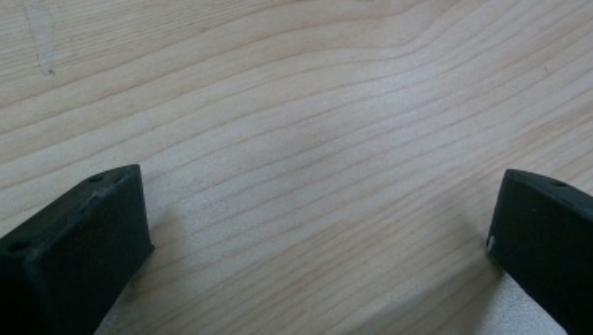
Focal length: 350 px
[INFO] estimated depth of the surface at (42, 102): 111mm
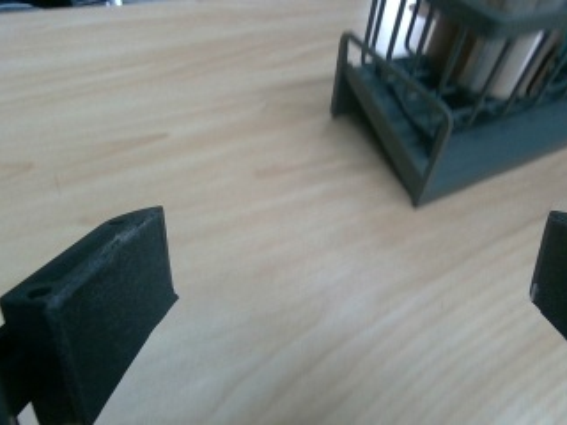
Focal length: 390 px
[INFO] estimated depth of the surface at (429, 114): 222mm
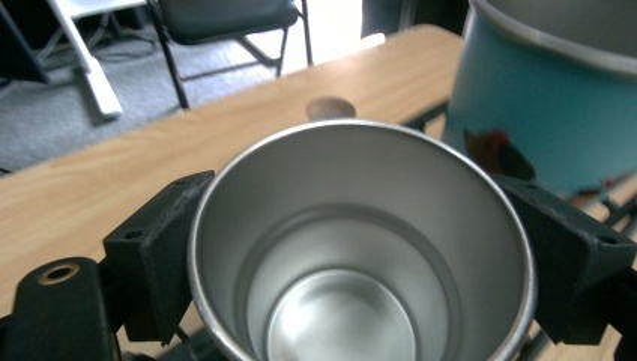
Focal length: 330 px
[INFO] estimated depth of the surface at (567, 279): 68mm
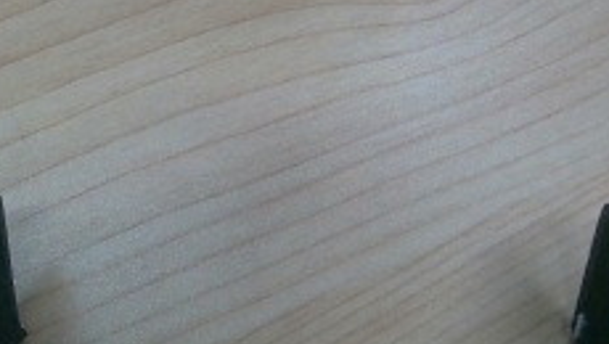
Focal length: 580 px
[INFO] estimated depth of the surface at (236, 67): 118mm
